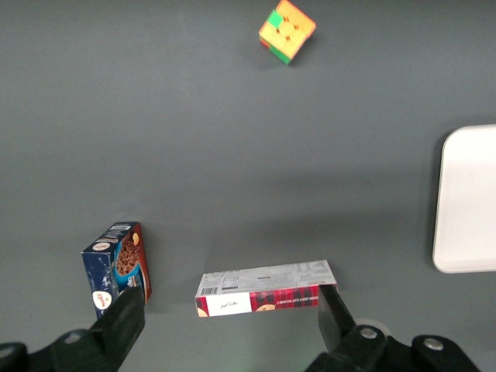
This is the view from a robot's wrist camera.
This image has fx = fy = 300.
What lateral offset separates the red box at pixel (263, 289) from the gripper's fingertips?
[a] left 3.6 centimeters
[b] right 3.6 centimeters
[b]
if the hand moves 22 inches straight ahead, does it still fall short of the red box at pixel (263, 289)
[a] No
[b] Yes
[a]
